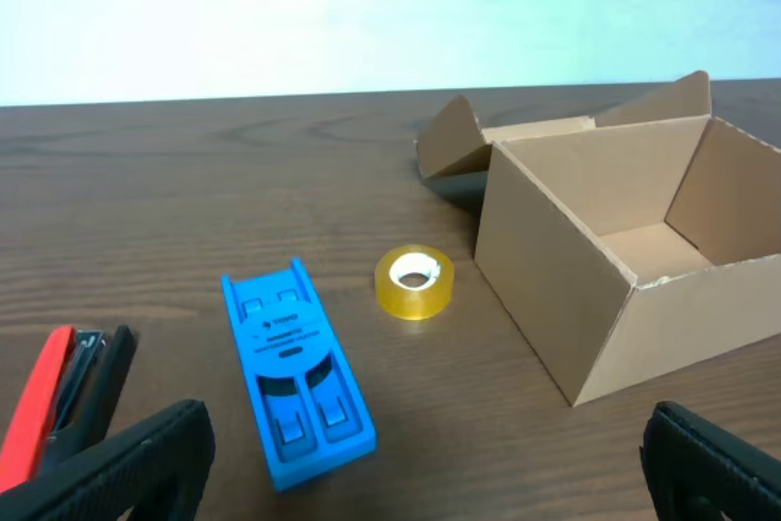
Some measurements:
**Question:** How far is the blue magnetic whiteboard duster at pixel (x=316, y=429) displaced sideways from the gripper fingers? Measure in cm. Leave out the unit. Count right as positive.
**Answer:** -5.2

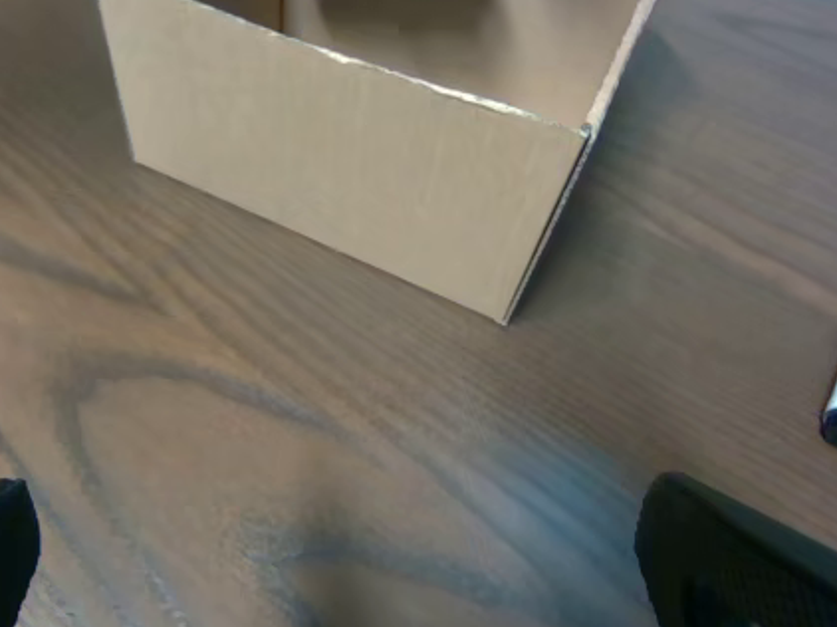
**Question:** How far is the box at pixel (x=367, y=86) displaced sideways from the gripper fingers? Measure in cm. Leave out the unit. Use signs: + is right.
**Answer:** 1.2

